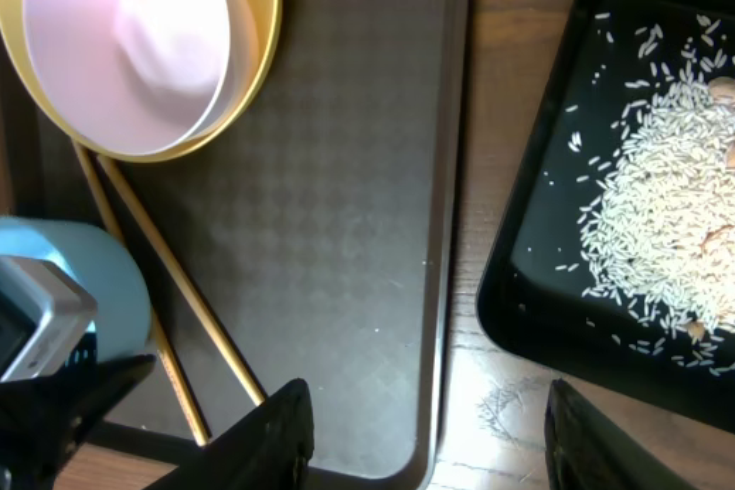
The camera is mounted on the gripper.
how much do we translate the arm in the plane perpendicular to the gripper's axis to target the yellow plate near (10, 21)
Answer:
The alignment correction needed for the yellow plate in the end effector's frame is 24.8 centimetres left and 8.3 centimetres up.
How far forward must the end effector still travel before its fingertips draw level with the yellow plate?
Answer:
In the pointing direction, the distance still to close between the jaws and the yellow plate is 23.1 centimetres.
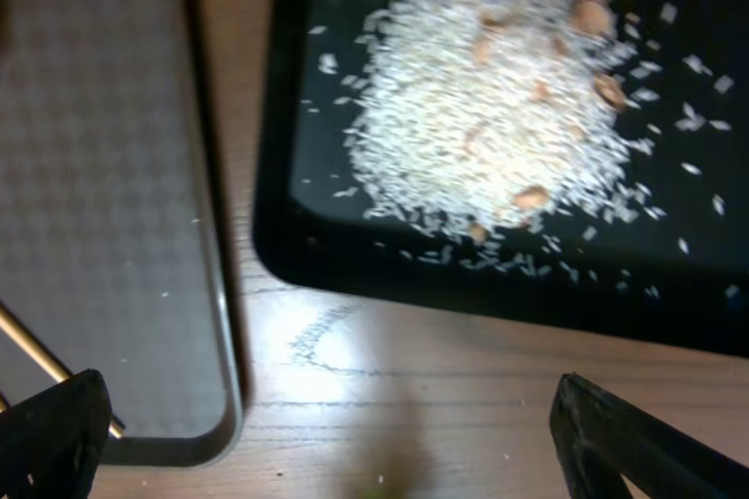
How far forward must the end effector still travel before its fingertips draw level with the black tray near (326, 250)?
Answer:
In the pointing direction, the distance still to close between the jaws and the black tray near (326, 250) is 15.8 centimetres.
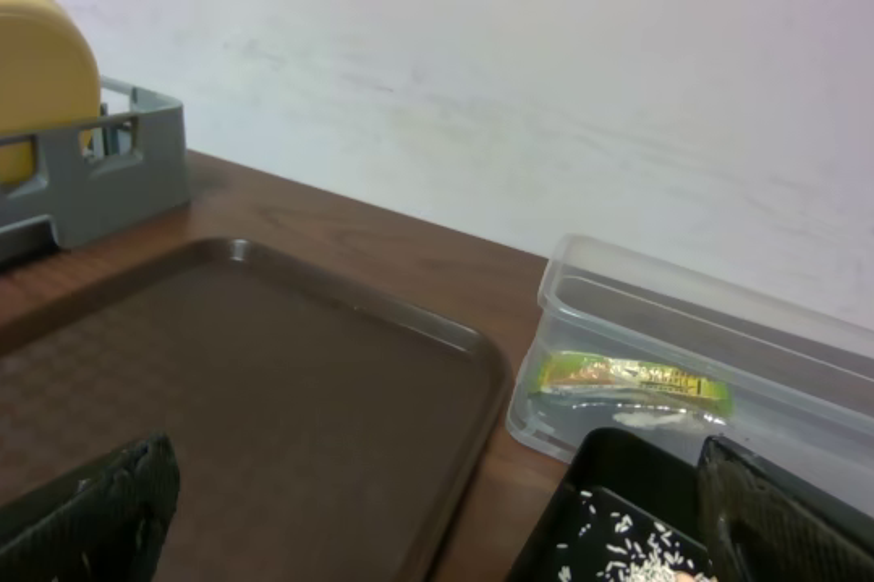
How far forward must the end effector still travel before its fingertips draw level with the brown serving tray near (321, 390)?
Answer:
In the pointing direction, the distance still to close between the jaws and the brown serving tray is 21.9 centimetres.
